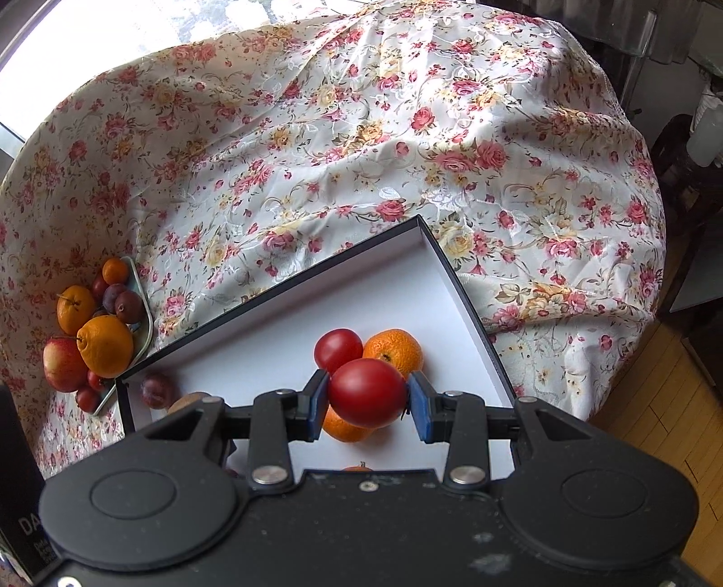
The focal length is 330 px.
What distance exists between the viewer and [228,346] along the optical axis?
0.280 metres

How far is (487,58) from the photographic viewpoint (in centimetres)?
25.5

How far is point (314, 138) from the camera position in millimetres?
322

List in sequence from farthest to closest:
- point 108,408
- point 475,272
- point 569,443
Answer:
point 108,408 → point 475,272 → point 569,443

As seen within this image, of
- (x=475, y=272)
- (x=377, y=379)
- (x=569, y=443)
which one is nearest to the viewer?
(x=569, y=443)

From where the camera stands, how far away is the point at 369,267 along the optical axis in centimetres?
26.3

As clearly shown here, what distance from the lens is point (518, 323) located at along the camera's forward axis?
0.744ft

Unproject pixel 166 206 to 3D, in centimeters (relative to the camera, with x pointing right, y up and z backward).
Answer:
(-25.4, 11.0, -35.2)

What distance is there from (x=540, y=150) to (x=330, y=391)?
0.768ft

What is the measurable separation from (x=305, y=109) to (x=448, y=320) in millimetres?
296

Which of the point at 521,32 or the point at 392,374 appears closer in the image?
the point at 392,374

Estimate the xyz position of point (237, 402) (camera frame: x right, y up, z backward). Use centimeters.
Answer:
(-11.4, -9.1, -26.3)

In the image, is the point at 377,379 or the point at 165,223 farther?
the point at 165,223

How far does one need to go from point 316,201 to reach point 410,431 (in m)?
0.211

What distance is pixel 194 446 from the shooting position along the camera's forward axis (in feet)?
0.202

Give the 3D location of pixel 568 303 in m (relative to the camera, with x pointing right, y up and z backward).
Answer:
(0.140, -0.005, -0.211)

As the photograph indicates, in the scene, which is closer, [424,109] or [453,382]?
[453,382]

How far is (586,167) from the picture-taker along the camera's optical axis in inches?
8.99

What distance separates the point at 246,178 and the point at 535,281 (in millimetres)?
308

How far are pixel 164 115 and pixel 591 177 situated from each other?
0.461 meters

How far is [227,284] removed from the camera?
28.3 centimetres

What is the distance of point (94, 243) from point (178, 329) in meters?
0.199

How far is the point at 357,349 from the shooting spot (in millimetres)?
228
